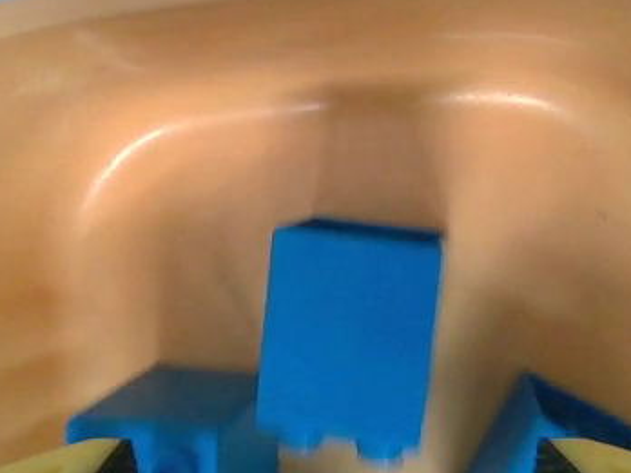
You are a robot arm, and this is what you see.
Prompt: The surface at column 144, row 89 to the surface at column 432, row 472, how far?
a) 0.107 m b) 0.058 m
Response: a) 0.107 m

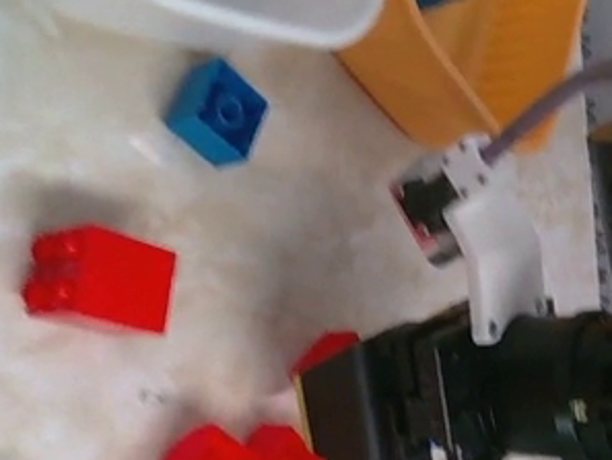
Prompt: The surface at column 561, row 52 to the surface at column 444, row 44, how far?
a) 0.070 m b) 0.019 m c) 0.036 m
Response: a) 0.070 m

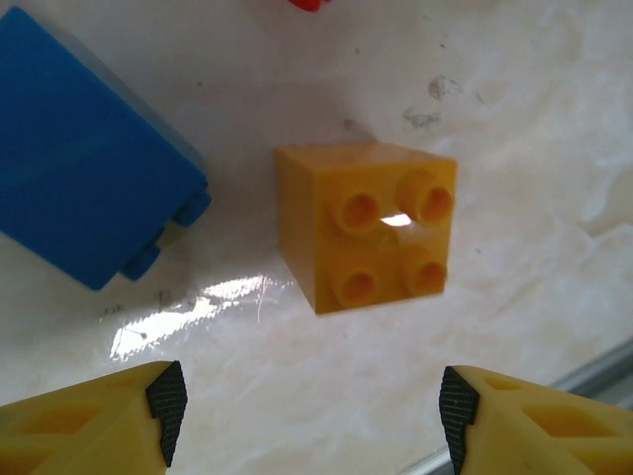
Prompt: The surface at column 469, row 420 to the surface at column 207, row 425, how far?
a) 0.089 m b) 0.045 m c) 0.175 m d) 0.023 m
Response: a) 0.089 m

